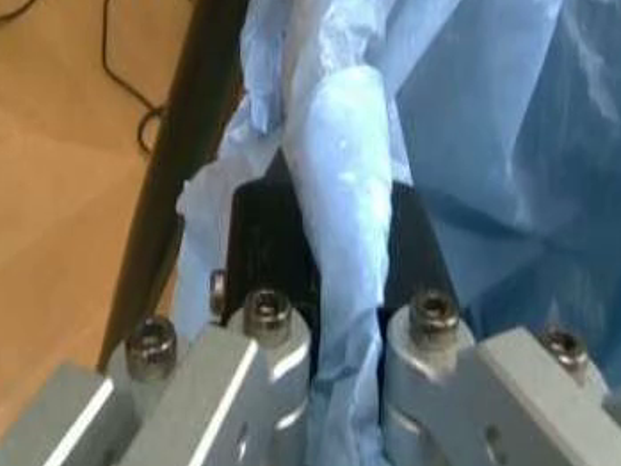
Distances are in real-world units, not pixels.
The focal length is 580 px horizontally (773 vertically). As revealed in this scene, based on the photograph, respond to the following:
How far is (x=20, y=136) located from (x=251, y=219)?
0.935 metres

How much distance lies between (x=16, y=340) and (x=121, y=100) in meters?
0.375

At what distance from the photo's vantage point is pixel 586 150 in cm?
18.5

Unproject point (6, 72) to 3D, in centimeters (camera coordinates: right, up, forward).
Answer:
(-52.4, 20.7, 94.7)

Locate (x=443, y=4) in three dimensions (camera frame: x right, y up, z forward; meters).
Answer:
(0.030, 0.038, 0.127)

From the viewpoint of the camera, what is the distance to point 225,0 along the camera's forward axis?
0.350 meters

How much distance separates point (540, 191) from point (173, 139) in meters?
0.287

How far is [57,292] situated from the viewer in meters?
0.836

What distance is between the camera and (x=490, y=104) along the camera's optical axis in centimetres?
16.7

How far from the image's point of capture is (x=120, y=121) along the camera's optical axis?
99.2 cm

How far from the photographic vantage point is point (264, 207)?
0.109 metres

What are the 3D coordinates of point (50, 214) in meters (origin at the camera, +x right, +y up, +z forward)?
(-0.405, 0.022, 0.877)

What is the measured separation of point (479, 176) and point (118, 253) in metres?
0.796

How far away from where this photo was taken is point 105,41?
1.052 meters

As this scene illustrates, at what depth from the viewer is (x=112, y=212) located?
0.919 meters

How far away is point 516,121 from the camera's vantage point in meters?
0.170
